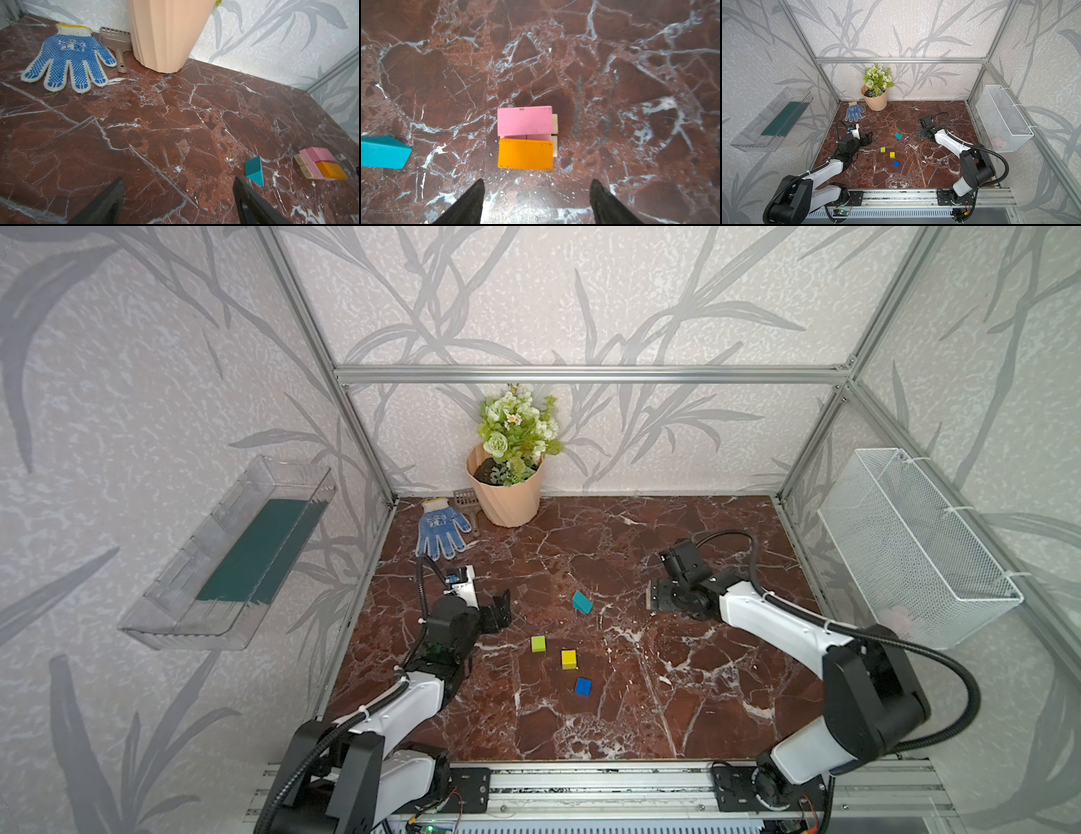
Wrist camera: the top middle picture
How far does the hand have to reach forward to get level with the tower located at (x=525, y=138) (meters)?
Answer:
0.061
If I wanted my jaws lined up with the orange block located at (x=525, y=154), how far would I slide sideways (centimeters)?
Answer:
left: 1.0
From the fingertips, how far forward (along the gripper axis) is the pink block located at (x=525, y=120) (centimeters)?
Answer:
5.9
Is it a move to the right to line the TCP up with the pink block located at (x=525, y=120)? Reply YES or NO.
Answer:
NO
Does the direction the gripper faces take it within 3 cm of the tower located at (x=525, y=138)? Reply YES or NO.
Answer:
YES
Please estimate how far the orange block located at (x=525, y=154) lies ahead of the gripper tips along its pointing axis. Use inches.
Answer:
1.6
